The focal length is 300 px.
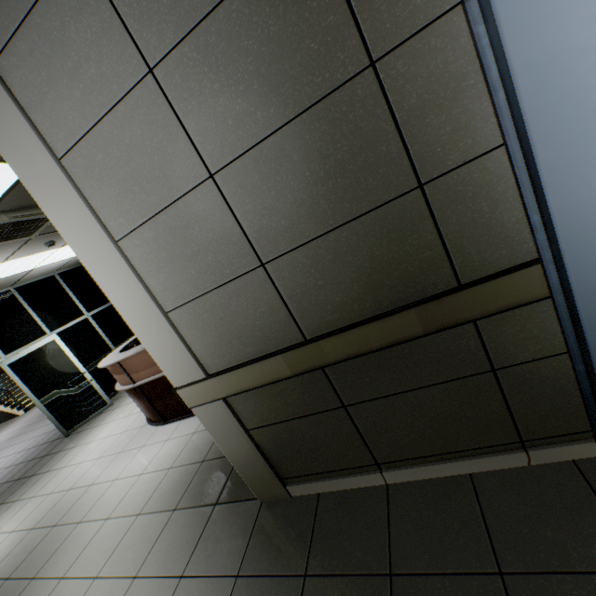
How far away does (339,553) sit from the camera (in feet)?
5.60

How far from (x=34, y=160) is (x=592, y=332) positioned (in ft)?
8.76

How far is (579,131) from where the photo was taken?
2.94ft

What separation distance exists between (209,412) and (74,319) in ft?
23.6

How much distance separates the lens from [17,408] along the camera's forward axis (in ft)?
39.8

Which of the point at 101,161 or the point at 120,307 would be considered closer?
the point at 101,161

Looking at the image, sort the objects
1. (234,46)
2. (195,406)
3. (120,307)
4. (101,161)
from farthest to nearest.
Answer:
(195,406) → (120,307) → (101,161) → (234,46)

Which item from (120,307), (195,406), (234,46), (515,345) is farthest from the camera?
(195,406)

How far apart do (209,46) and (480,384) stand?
1.99m

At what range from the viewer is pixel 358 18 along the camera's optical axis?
3.53 feet

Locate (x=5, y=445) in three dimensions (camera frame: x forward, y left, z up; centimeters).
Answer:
(859, 845, -426)

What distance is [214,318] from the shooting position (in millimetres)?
1759

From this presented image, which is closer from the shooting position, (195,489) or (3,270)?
(195,489)

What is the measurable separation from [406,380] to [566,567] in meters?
0.93

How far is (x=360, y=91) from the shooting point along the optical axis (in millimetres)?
1160

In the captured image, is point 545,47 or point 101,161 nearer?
point 545,47

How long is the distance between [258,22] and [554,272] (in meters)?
1.47

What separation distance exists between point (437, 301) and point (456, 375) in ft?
1.53

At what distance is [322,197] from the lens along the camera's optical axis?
1.35m

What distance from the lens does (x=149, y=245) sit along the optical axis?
1662mm

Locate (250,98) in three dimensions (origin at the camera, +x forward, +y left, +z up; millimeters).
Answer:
(1258, 198, 843)

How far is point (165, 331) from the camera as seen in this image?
1.84 meters

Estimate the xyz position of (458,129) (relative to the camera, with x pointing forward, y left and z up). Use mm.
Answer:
(1137, -613, 641)
